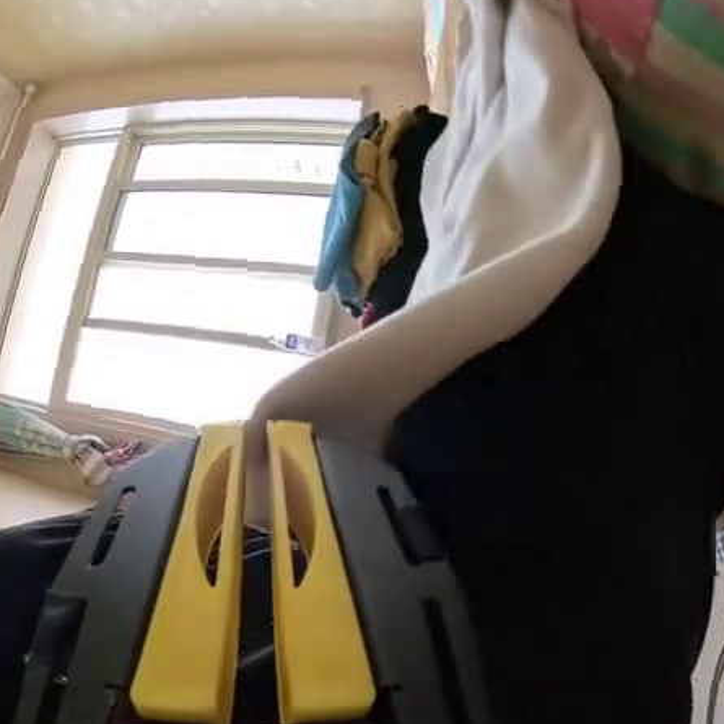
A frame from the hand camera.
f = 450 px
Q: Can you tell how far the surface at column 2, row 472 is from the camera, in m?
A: approx. 1.776 m
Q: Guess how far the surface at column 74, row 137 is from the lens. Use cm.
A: approx. 247.0 cm
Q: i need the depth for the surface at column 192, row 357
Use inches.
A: approx. 85.1 in
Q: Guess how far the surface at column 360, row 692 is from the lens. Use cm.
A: approx. 5.6 cm
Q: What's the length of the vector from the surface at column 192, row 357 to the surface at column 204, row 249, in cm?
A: approx. 58.4 cm
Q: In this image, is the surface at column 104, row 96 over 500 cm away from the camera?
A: no
